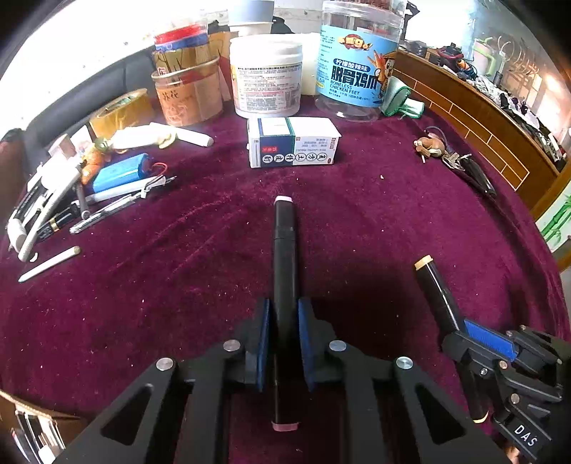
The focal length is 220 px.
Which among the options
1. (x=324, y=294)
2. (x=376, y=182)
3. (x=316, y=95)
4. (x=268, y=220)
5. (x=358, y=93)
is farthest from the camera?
(x=316, y=95)

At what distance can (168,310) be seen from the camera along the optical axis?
12.3 cm

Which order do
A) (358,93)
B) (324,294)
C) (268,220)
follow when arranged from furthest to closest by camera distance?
(358,93) → (268,220) → (324,294)

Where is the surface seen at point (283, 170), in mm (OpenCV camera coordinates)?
(1, -67, 187)

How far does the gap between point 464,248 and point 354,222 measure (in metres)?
0.116

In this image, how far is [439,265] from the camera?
0.473 feet

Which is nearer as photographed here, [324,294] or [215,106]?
[324,294]

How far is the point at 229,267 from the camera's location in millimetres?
140

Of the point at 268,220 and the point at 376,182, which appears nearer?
the point at 268,220

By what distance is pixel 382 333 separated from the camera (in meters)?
0.120

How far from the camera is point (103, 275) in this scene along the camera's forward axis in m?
0.132

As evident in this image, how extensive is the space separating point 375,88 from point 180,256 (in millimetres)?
277

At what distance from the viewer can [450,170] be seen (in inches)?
8.27

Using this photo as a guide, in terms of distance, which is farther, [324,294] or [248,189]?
[248,189]

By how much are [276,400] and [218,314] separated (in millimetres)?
61

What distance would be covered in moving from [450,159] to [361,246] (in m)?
0.215

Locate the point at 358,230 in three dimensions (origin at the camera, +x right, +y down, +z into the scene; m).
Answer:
(0.058, -0.012, 0.158)

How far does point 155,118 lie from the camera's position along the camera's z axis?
0.253m

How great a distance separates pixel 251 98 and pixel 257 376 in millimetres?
255

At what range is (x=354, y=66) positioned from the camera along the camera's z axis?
0.575 ft

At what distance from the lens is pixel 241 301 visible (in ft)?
0.423

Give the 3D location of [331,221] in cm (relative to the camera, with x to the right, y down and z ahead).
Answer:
(3.7, -1.9, 16.1)

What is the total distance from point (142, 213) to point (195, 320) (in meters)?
0.108
